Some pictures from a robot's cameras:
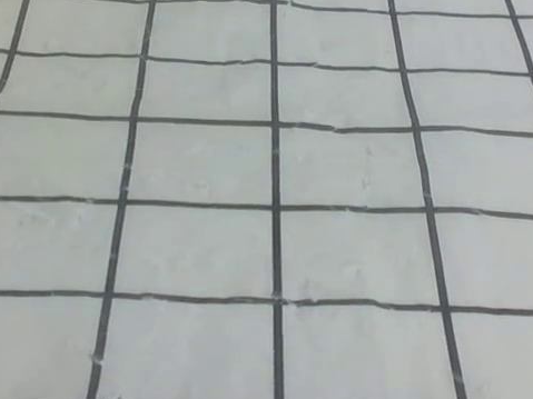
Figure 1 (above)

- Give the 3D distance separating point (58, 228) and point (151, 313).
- 4.4 centimeters
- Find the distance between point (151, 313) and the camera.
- 28.0 centimeters
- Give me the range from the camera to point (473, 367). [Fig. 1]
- 27.0 centimeters
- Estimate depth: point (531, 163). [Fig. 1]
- 33.4 centimeters
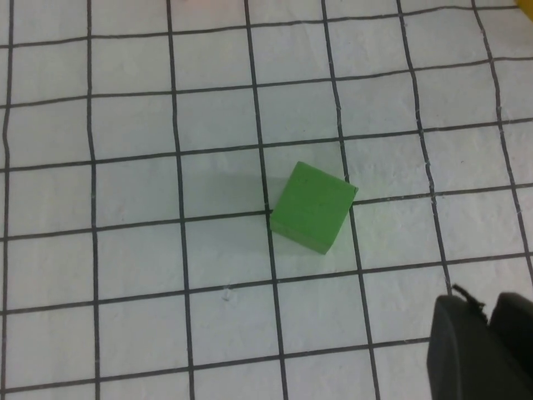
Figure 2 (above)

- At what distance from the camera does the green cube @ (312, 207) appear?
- 25.2 centimeters
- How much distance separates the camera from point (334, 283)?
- 27.6 centimeters
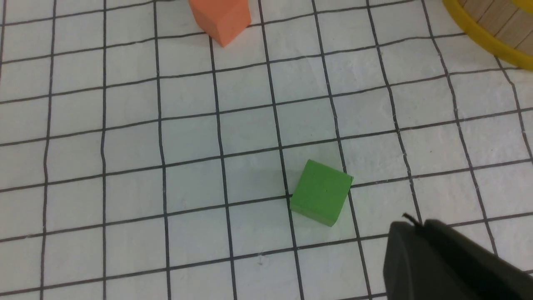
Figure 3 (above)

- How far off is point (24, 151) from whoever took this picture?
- 31.2 centimeters
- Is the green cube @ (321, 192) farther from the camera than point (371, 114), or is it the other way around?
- point (371, 114)
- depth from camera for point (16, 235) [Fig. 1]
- 30.0 centimeters
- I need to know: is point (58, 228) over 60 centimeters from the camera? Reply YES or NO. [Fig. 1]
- NO
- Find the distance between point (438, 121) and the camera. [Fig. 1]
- 34.9 centimeters
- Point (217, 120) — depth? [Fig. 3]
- 31.7 centimeters
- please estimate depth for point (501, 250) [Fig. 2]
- 28.4 centimeters
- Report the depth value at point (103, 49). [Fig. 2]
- 31.1 centimeters
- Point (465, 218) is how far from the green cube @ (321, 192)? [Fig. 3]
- 11.8 centimeters
